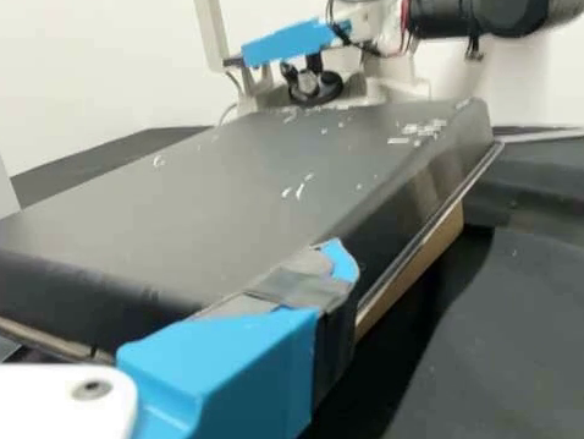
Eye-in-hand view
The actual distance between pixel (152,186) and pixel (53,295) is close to 5 inches.
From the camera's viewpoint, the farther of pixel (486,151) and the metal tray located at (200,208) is pixel (486,151).
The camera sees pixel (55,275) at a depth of 11 inches.
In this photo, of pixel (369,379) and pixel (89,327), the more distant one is pixel (369,379).
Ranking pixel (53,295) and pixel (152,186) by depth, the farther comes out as pixel (152,186).
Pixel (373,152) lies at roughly 15 inches from the camera.
